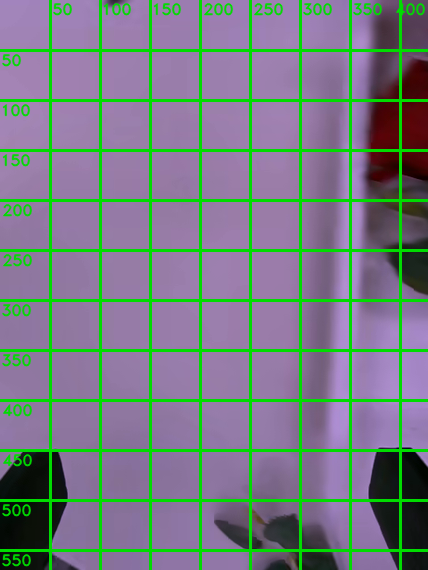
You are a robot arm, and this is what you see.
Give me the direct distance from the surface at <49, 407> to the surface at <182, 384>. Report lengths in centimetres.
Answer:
about 16.7 centimetres
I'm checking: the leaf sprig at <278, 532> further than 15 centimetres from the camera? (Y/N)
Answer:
Y
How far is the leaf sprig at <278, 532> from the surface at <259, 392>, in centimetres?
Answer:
about 9.9 centimetres
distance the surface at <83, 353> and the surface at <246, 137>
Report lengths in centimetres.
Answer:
about 25.9 centimetres
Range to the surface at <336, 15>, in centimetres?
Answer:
about 26.5 centimetres
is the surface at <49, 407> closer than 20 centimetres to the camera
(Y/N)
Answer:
N
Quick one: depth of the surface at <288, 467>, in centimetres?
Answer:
about 27.7 centimetres
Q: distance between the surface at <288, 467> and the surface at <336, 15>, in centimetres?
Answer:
about 35.4 centimetres
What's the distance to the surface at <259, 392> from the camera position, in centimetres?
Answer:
about 28.7 centimetres
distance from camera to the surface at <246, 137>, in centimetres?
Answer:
about 29.2 centimetres
